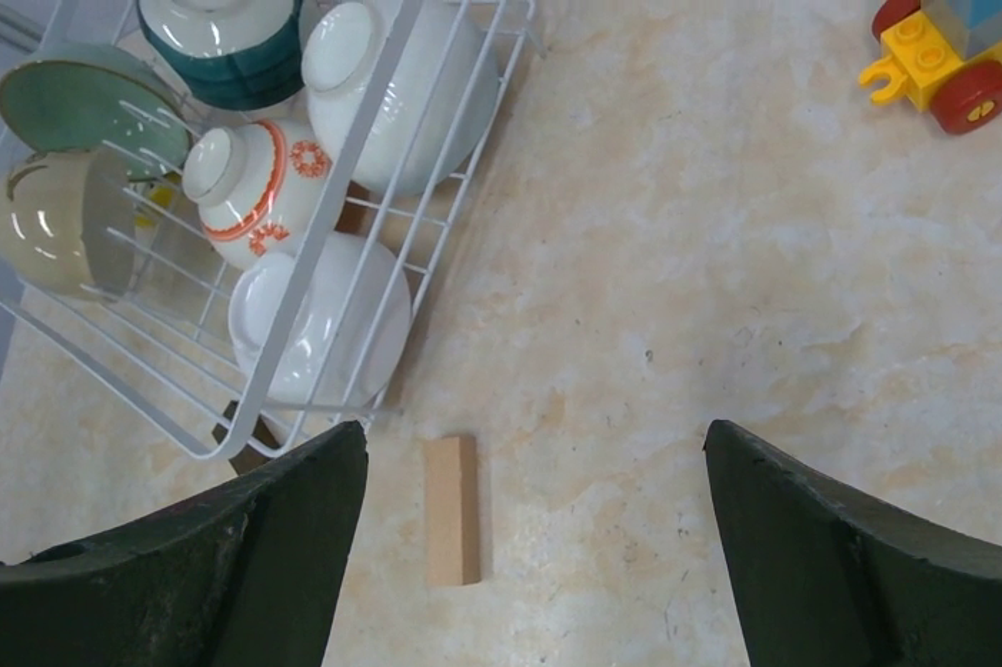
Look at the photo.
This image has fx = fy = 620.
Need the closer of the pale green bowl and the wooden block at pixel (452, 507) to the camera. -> The wooden block.
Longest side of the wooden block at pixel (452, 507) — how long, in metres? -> 0.074 metres.
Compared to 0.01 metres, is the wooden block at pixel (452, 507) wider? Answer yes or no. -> Yes.
